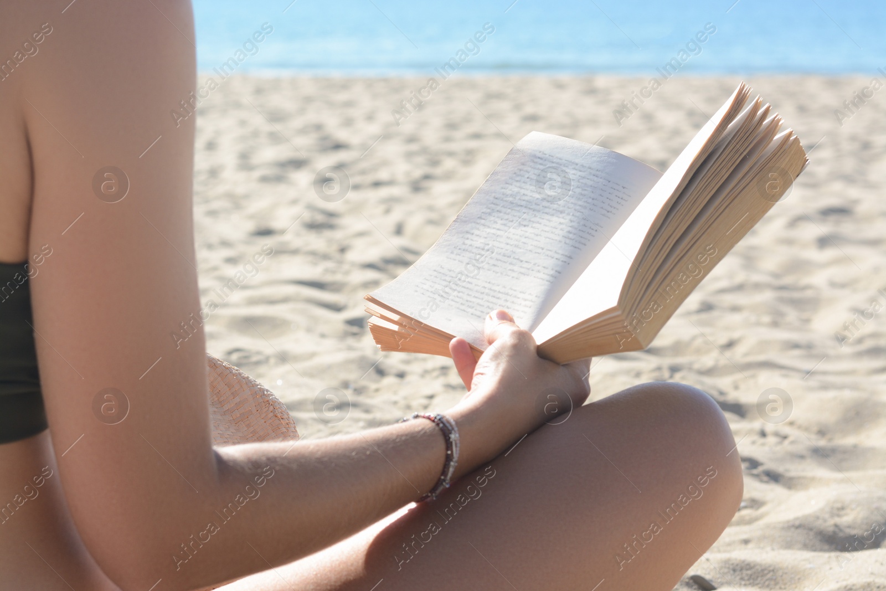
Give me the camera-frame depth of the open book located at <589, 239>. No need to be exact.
The open book located at <589, 239> is at a depth of 61 cm.
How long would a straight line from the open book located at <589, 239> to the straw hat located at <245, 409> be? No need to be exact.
The direct distance between the open book located at <589, 239> and the straw hat located at <245, 409> works out to 21 cm.
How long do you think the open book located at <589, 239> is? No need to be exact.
The true length of the open book located at <589, 239>, not its pixel size, is 23 cm.
